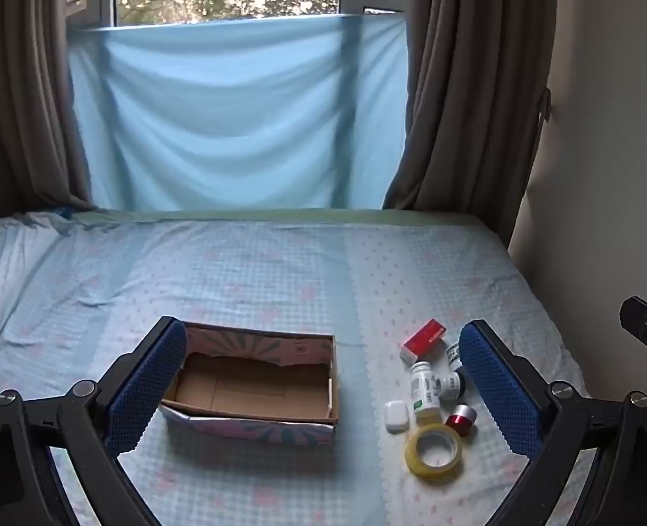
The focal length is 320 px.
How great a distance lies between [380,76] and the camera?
0.963 m

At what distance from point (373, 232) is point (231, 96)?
674mm

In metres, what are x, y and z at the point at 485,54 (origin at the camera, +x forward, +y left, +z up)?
(0.715, -0.481, 0.596)

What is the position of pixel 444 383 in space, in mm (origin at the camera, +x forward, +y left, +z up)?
(558, -226, -233)

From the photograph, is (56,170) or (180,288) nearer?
(180,288)

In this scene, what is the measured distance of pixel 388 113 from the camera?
3.454 ft

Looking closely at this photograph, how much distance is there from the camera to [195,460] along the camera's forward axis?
1.508 feet

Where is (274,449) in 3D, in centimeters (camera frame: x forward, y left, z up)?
(49.6, 8.6, -33.0)

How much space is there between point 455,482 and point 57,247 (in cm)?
126.9

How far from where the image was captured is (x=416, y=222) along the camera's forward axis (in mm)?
1005

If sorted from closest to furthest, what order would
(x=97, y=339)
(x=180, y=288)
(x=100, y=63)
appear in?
(x=97, y=339)
(x=180, y=288)
(x=100, y=63)

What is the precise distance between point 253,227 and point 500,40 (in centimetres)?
95.4

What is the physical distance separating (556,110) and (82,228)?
5.407 ft

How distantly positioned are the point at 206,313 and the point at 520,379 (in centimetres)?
72.2

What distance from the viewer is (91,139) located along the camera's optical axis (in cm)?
102.1

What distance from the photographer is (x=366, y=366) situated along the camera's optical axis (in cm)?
63.8

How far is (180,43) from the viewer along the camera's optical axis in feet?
2.756

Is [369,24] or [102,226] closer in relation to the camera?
[369,24]

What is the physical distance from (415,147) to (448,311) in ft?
1.694

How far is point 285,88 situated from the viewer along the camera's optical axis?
98.0cm

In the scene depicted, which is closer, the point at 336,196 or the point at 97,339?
the point at 97,339

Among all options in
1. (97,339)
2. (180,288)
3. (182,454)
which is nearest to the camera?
(182,454)

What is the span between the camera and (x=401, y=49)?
0.897 m
